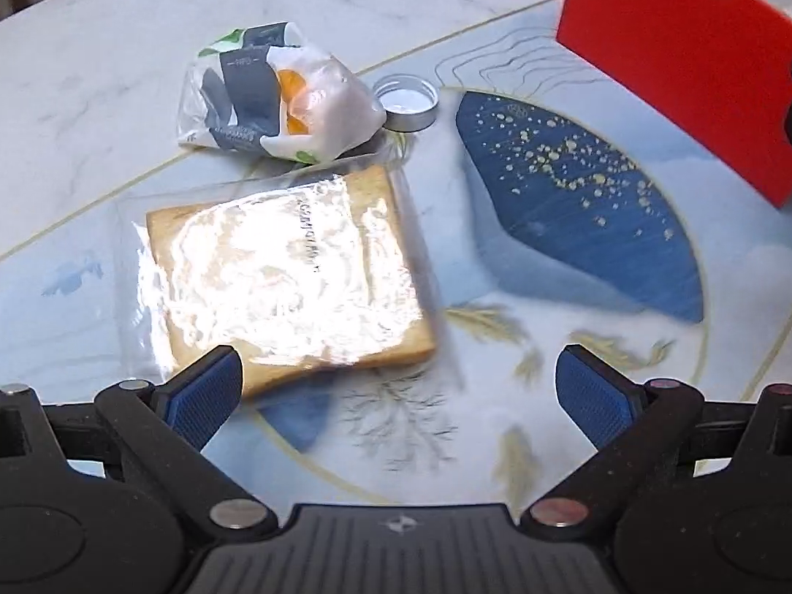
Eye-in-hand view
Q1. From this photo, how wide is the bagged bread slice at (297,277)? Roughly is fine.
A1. 4 inches

